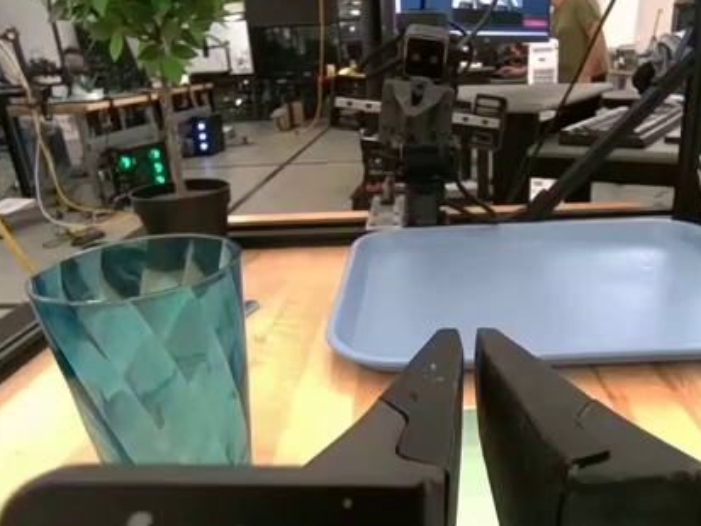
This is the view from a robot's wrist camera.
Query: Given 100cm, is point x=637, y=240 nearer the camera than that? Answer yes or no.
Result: yes
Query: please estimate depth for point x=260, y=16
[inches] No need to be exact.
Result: roughly 242in
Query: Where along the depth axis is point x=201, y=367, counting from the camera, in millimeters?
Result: roughly 267mm
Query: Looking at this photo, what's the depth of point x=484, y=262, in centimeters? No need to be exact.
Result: roughly 65cm
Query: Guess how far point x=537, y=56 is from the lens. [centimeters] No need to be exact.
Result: roughly 144cm
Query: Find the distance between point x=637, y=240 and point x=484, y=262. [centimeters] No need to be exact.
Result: roughly 21cm
